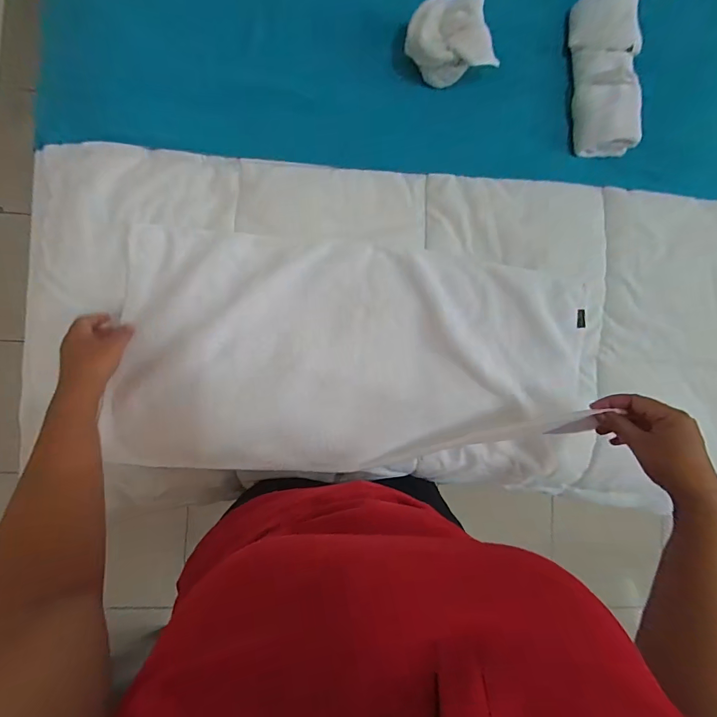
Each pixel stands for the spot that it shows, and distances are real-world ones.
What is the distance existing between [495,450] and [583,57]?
1.996 ft

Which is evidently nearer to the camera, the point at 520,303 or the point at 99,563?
the point at 99,563

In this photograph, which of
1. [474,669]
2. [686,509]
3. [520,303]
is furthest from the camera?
[520,303]

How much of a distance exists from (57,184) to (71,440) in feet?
1.23

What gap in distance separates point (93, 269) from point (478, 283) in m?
0.55

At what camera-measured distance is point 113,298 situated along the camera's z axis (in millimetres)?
517

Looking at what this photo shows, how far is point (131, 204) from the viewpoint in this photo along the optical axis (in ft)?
1.72

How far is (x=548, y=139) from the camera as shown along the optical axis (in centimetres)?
65.6

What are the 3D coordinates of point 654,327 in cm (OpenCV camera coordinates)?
(44.7, -4.6, 61.4)

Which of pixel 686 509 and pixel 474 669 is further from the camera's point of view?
pixel 686 509

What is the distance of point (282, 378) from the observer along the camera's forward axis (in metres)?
0.55

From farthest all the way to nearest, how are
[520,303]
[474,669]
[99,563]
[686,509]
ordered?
[520,303] > [686,509] > [99,563] > [474,669]

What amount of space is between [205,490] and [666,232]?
2.600ft

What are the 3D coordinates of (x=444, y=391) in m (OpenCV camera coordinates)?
(0.123, 0.047, 0.571)

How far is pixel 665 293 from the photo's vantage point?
23.98 inches

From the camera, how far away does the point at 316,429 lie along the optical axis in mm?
550

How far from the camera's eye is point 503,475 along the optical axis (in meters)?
0.61

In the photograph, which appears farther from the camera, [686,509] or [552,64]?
[552,64]

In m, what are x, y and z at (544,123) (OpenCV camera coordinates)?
(0.302, -0.382, 0.655)

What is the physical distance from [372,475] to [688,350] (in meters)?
0.53

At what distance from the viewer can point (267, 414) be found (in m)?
0.54

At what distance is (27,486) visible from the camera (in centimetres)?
32.5

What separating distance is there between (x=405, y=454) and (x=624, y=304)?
405mm
